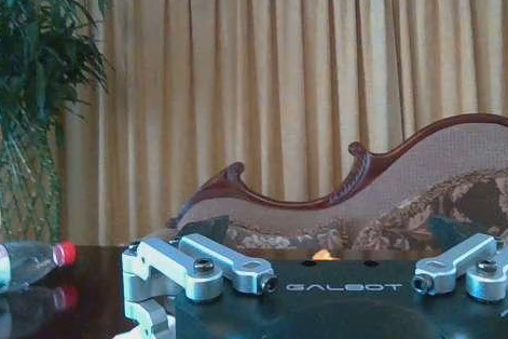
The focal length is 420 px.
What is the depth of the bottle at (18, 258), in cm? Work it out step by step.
True span ~ 6.2 cm
Endpoints: (15, 242), (25, 287)
Span in the image = sqrt((25 - 15)**2 + (287 - 242)**2) = 46 px
Depth = focal length * true span / span in the image = 420 * 6.2 / 46 = 56.6 cm
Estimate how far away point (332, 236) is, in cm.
170.3
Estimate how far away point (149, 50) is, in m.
2.640
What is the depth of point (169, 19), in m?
2.630
